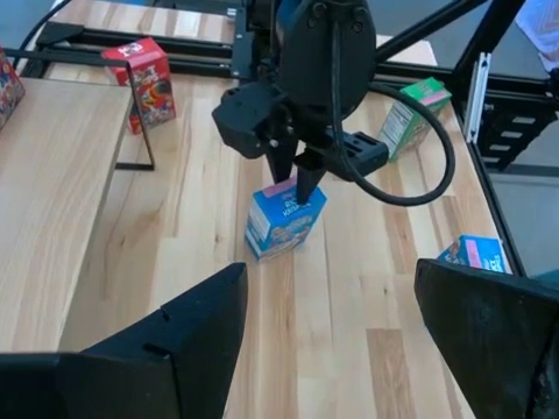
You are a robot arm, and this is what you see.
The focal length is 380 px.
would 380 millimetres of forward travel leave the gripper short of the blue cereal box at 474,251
no
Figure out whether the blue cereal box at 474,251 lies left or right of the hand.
right
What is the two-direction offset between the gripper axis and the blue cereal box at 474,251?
right 184 millimetres; down 125 millimetres
